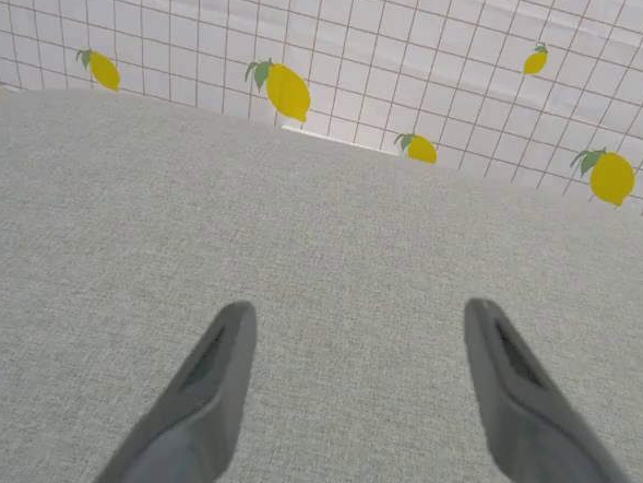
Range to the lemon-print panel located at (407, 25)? ~85.0 cm
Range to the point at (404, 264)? ~30.7 cm
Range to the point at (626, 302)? ~31.5 cm
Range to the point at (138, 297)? ~25.8 cm
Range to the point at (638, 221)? ~43.7 cm
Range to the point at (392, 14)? ~84.5 cm
